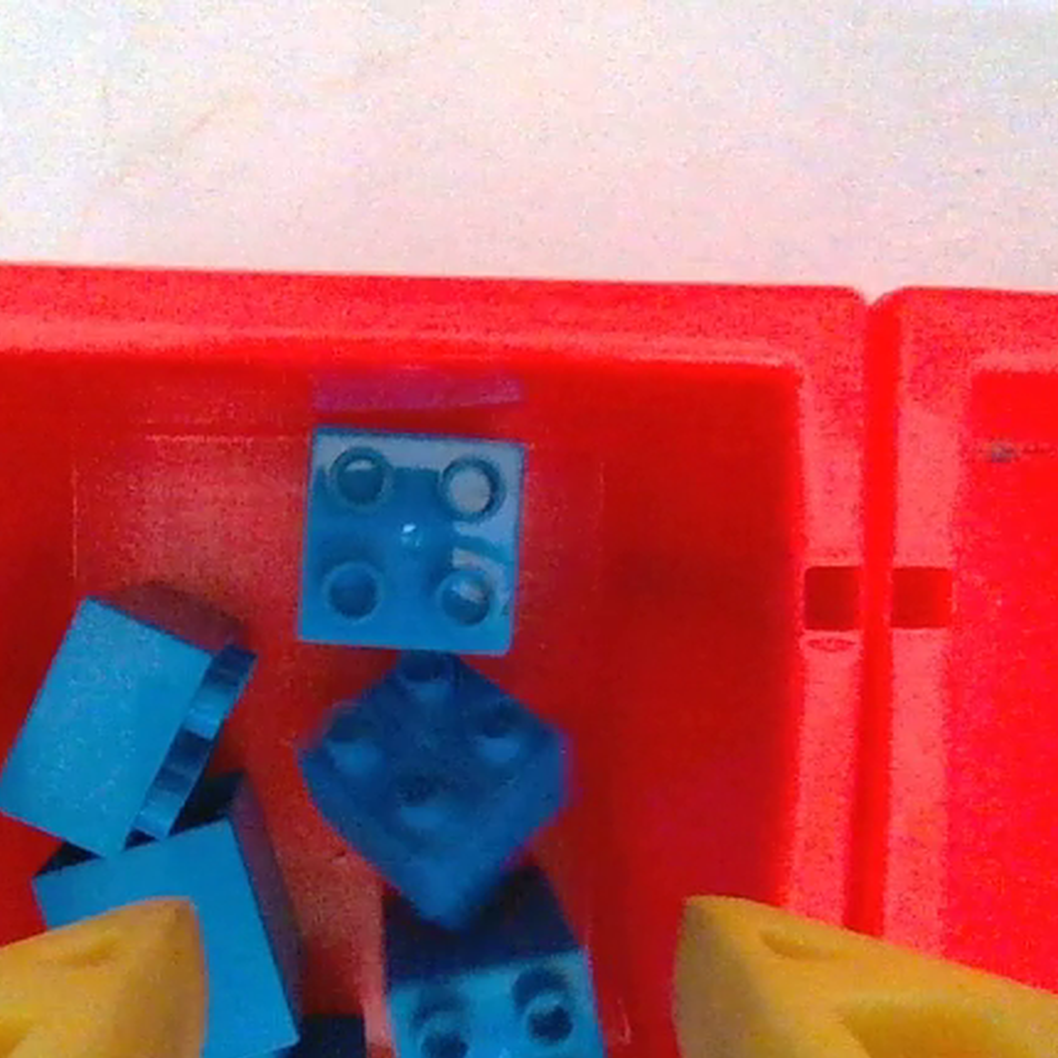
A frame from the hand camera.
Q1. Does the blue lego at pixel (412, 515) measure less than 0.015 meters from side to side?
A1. No.

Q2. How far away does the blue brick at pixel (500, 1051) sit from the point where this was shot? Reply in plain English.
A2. Estimated at 0.142 meters.

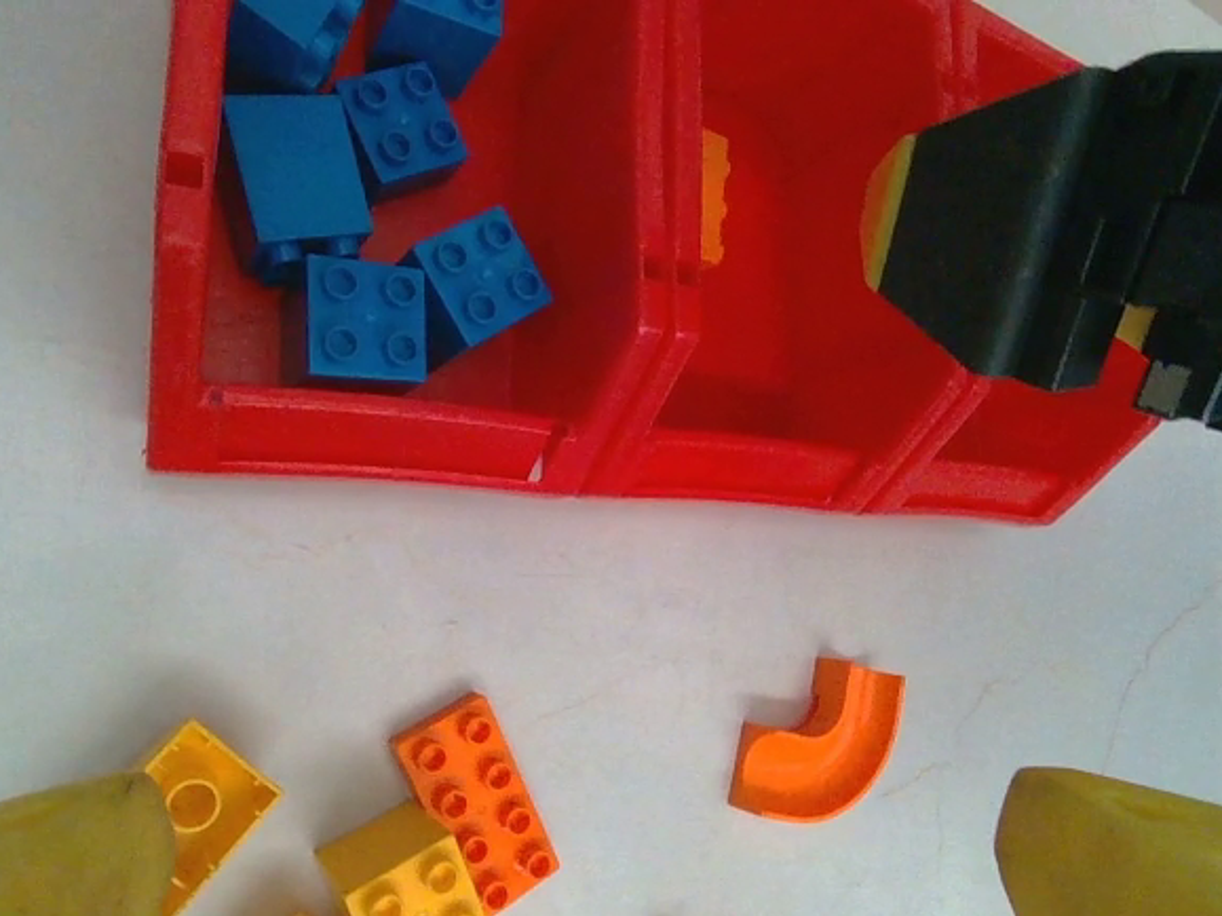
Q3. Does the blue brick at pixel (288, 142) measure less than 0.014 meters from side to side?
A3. No.

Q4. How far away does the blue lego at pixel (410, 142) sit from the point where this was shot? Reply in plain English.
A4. Estimated at 0.243 meters.

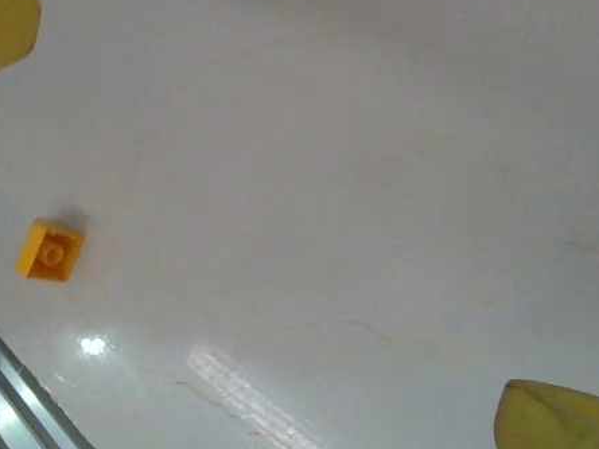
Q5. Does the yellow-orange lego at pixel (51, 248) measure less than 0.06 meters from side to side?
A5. Yes.

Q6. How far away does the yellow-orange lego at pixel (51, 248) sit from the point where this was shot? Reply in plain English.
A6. Estimated at 0.315 meters.

